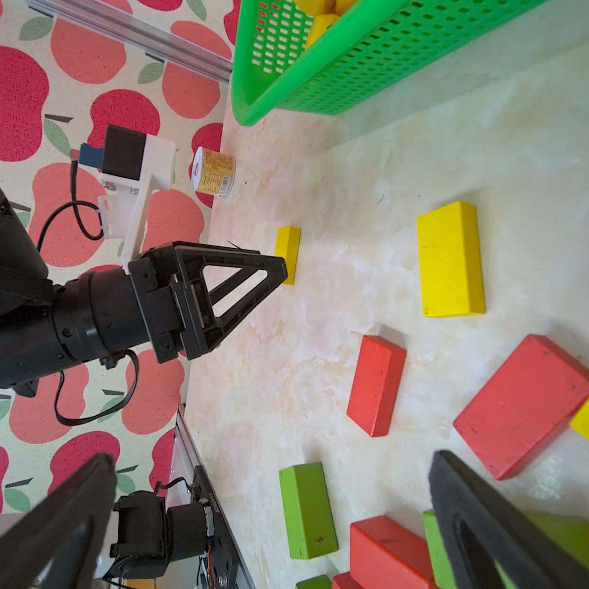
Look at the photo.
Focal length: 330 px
Prompt: how much sideways and how much vertical for the gripper to target the green block
Tell me briefly.
Response: Correction is 3.0 cm to the right and 18.4 cm down.

Prompt: Give the along-axis distance from the fingertip plane to the green block. Tell me briefly.
Response: That'd be 10.1 cm.

